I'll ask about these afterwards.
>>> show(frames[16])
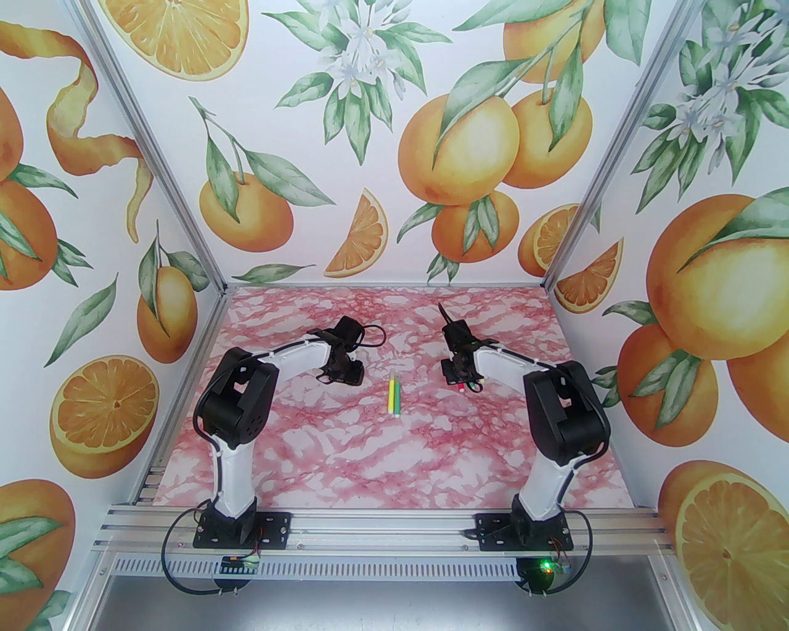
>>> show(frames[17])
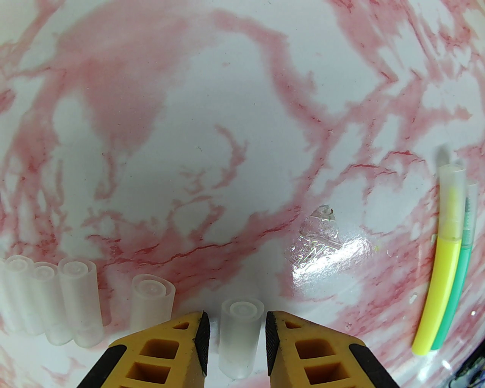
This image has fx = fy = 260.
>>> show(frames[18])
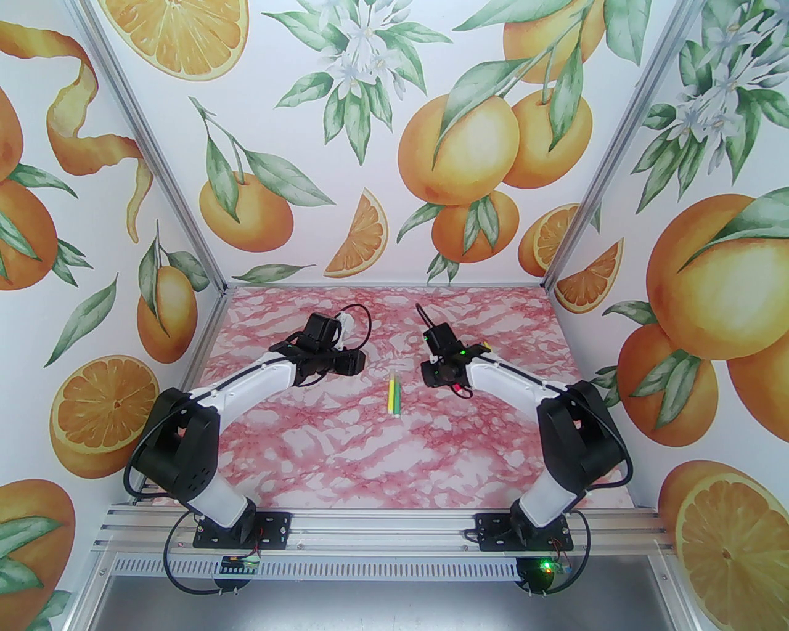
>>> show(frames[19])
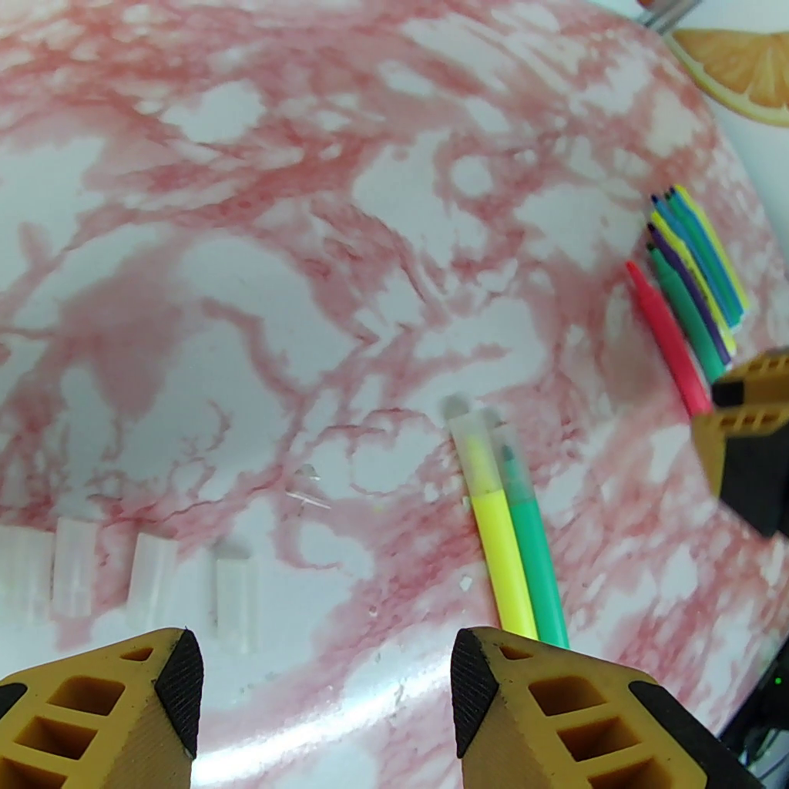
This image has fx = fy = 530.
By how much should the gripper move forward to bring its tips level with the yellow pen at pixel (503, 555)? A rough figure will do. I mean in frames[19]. 4 inches.
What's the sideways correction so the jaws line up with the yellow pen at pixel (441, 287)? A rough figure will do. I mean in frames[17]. 5 inches to the right.
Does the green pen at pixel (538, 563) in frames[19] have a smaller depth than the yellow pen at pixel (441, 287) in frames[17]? No.
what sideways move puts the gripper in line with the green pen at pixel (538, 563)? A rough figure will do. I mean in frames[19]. 4 inches to the right.
